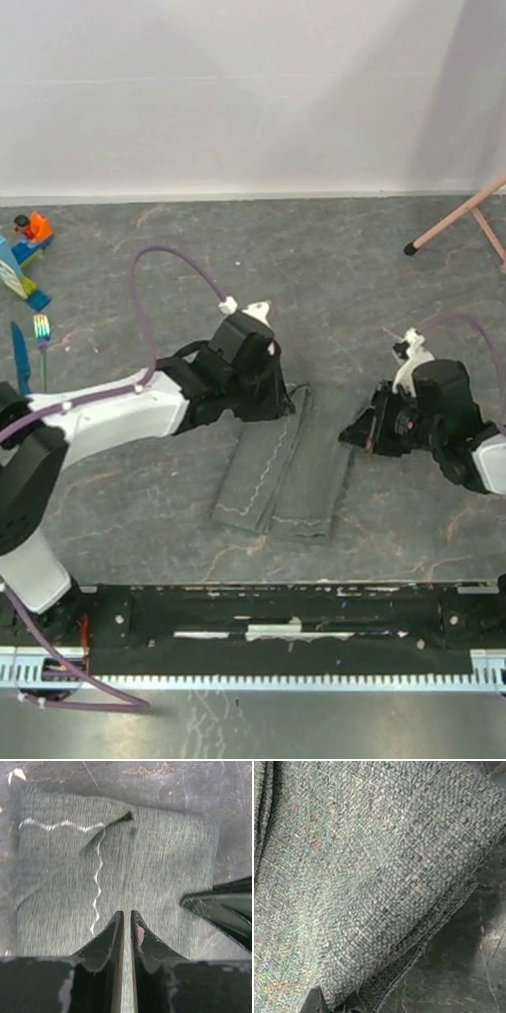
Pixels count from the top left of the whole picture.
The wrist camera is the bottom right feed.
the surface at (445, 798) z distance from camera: 125 mm
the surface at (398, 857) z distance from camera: 132 mm
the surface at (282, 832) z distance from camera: 170 mm
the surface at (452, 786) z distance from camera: 125 mm
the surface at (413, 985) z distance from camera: 155 mm
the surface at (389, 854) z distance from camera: 135 mm
